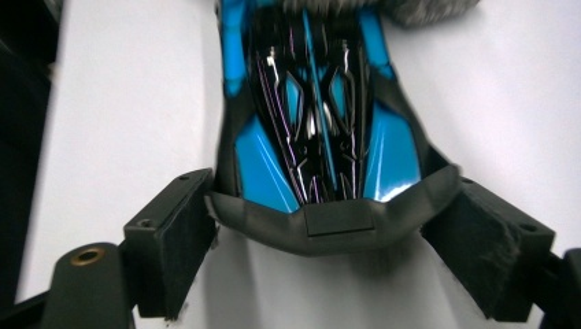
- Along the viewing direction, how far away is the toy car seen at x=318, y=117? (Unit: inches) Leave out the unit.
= 3.3
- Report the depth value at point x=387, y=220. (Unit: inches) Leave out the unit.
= 2.6
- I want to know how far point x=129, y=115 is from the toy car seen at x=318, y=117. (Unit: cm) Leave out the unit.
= 8.9
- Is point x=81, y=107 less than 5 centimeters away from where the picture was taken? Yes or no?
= no
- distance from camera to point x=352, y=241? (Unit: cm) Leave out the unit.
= 6.5
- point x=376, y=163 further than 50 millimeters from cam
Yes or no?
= yes
